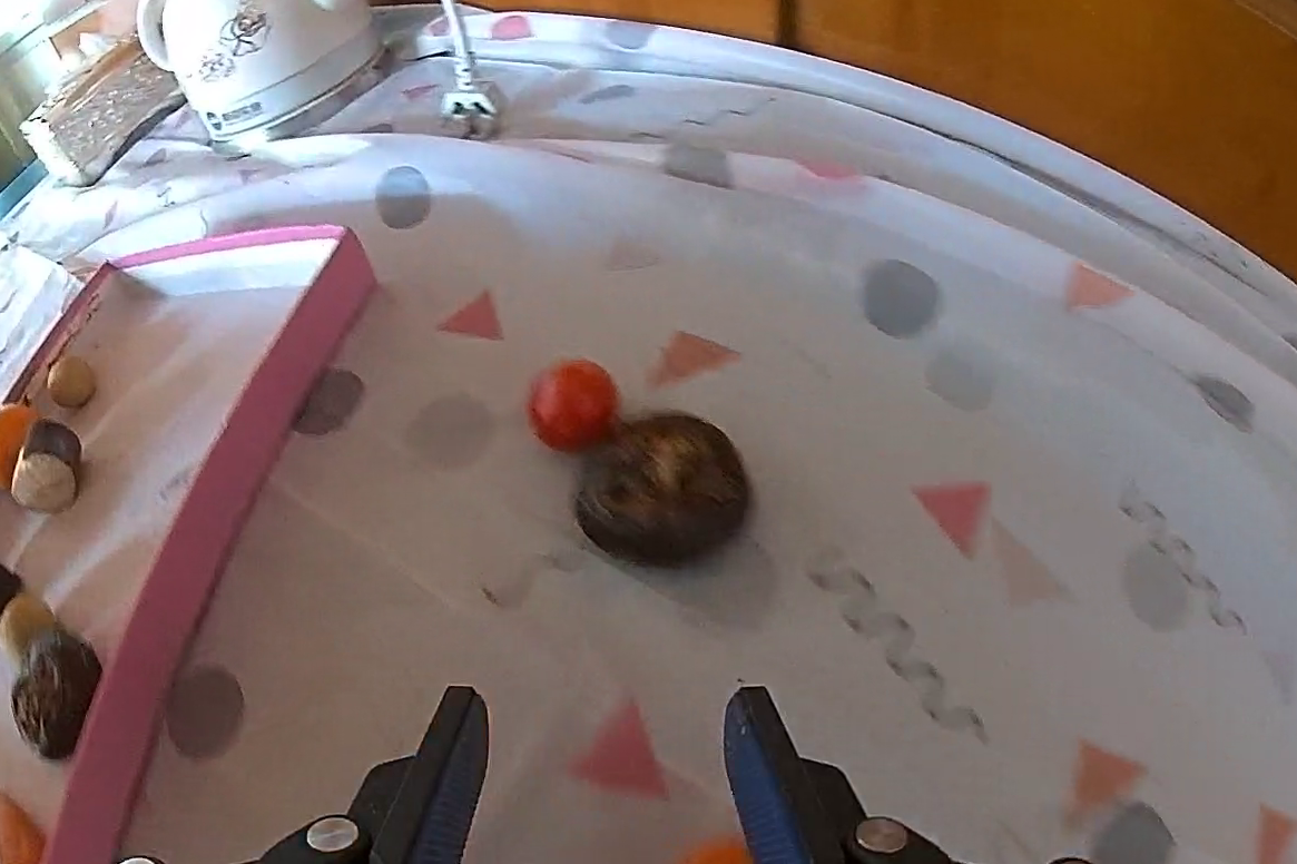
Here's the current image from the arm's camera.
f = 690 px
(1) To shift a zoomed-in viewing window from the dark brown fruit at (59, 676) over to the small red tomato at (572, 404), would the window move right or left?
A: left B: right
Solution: B
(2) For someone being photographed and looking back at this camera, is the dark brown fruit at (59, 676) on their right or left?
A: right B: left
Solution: A
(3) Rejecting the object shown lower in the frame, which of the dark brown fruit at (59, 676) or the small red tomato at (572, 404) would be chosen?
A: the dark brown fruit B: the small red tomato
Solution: B
